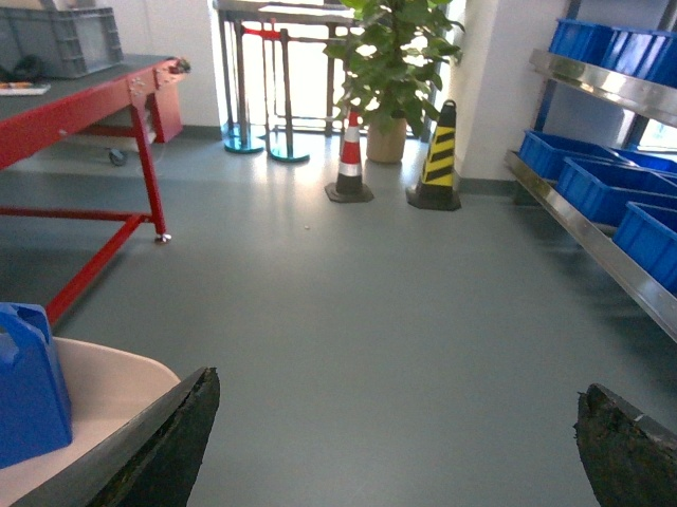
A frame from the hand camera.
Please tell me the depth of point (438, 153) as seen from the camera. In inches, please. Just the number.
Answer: 101.3
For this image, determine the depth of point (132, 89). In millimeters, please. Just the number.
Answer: 1726
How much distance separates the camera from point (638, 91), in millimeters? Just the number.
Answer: 1545
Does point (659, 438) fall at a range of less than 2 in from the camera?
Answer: No.
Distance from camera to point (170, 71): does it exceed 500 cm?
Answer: No.
